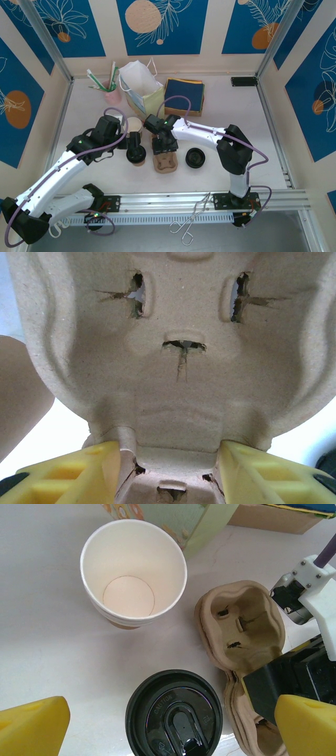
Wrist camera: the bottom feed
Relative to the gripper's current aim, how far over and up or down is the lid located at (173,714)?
0.2 cm to the right, 6.5 cm down
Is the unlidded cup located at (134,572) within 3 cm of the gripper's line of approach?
no
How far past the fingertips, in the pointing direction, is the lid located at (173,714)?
5.3 cm
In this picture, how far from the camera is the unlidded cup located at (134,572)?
24.9 cm
